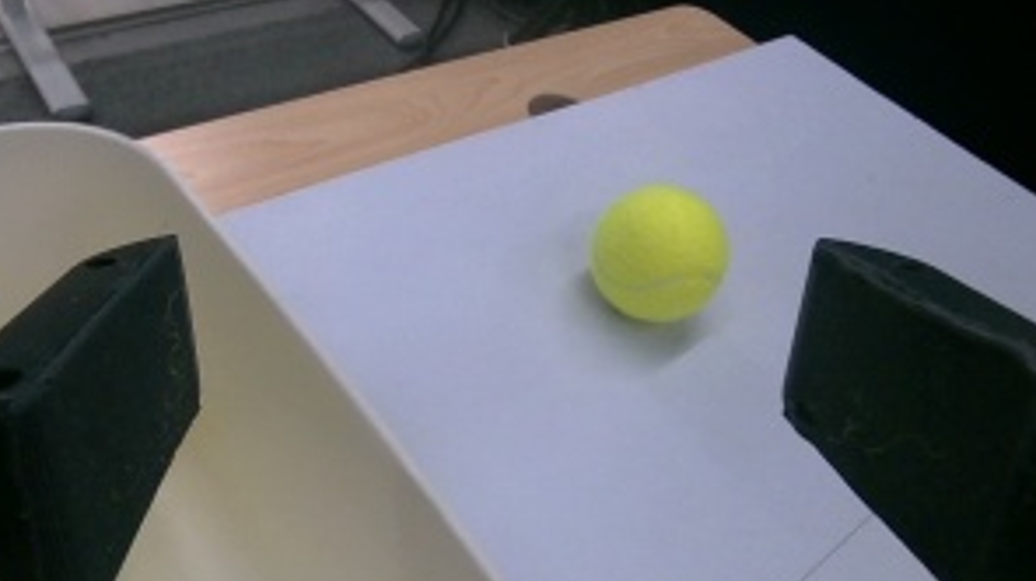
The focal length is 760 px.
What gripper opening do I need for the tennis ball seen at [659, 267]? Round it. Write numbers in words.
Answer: six centimetres
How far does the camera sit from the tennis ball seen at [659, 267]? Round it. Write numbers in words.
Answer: thirty-five centimetres
